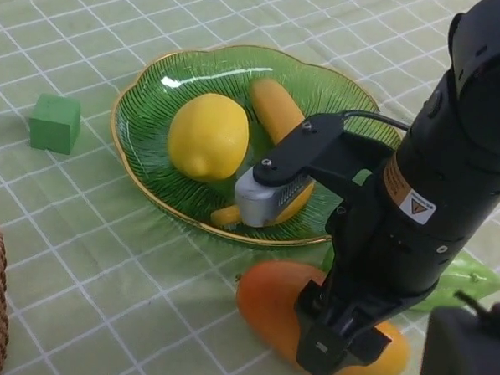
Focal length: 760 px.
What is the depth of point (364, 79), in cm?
79.2
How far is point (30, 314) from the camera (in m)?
0.53
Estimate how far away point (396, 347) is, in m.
0.48
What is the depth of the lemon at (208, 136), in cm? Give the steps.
True span ≈ 7.3 cm
Endpoints: (198, 180), (219, 94)
Span in the image = sqrt((219 - 198)^2 + (180 - 94)^2) = 89 px
Depth = focal length * true span / span in the image = 760 * 7.3 / 89 = 62.3 cm
